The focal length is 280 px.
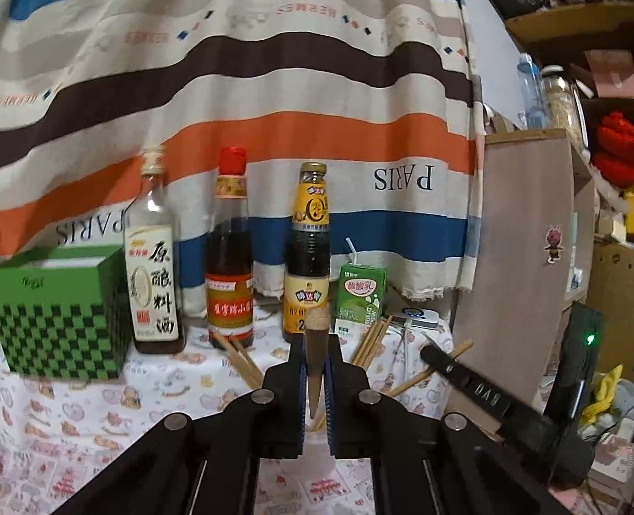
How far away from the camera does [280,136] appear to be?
340 millimetres

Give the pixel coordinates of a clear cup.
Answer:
[313, 448]

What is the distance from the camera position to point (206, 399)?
307 mm

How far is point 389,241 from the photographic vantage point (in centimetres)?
43.5

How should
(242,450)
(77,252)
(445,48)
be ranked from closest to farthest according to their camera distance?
(242,450) → (77,252) → (445,48)

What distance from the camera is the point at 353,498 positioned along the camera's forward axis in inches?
9.74

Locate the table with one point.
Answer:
(83,420)

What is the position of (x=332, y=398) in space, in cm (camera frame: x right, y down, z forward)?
(0.5, 4.5, 8.2)

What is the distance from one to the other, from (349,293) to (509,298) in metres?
0.260

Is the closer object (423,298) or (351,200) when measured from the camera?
(423,298)

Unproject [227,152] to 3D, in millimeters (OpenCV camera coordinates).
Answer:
(-108, -128, 313)

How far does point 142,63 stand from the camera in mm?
259

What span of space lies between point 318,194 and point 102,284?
0.274 metres

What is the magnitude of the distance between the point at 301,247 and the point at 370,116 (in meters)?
0.237

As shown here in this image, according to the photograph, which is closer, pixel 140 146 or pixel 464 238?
pixel 140 146

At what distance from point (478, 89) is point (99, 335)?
662mm

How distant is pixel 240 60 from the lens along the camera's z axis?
0.313m

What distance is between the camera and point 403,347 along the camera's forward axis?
43.3cm

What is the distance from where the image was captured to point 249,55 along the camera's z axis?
0.317 m
